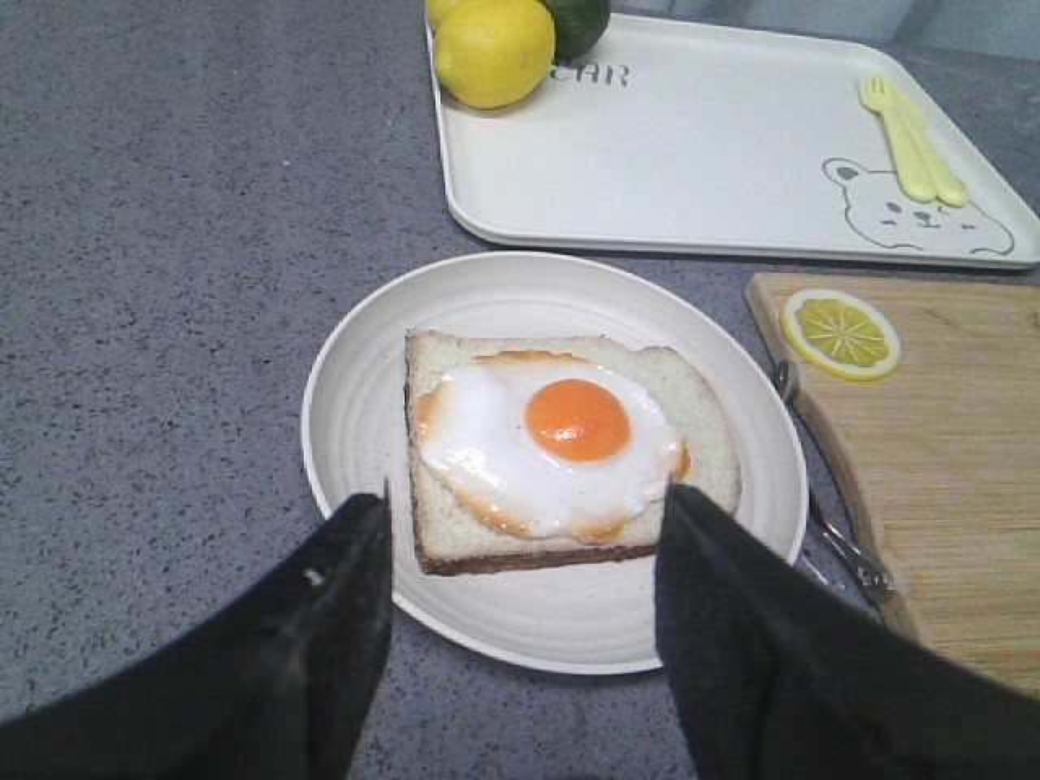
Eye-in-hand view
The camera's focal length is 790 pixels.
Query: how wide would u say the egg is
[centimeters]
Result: 9
